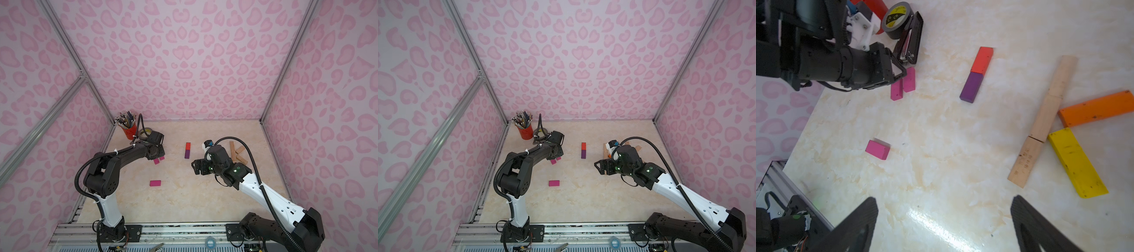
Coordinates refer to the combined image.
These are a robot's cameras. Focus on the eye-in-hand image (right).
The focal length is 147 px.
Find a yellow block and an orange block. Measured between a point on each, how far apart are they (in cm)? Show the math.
Yellow block: at (1076, 162), depth ≈ 21.3 cm
Orange block: at (1098, 108), depth ≈ 22.1 cm
Offset in the image plane ≈ 8.6 cm
Depth offset = 22.1 - 21.3 = 0.8 cm
Distance = √(offset in the image plane² + depth offset²) = √(8.6² + 0.8²) = 8.6 cm
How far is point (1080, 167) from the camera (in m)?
0.209
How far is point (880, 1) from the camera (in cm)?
46.6
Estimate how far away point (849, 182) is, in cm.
37.8
